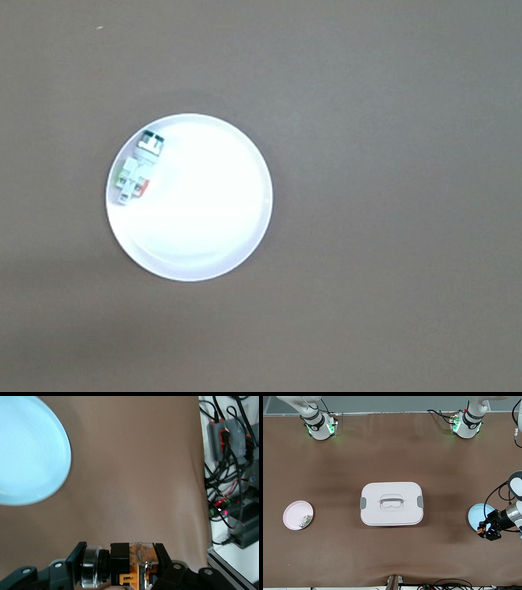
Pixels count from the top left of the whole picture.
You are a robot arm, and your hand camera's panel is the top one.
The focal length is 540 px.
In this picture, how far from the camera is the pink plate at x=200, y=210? Around 61.0 cm
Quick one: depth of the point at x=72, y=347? Around 59.7 cm
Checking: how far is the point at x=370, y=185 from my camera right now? Around 64.2 cm
